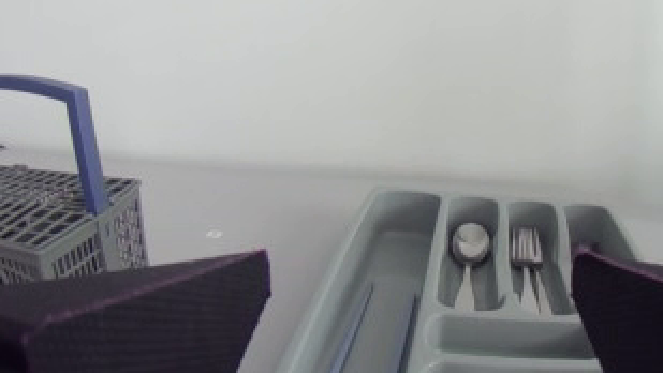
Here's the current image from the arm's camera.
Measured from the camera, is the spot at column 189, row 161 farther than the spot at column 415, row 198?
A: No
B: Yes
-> B: Yes
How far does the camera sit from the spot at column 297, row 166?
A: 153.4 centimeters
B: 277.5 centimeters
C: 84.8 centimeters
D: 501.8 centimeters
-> C: 84.8 centimeters
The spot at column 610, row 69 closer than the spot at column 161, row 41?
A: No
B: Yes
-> B: Yes
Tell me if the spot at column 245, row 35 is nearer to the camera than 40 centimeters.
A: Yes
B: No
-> B: No
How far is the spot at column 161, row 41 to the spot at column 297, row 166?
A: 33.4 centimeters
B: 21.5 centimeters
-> A: 33.4 centimeters
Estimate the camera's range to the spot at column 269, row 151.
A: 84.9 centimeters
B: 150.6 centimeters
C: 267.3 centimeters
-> A: 84.9 centimeters
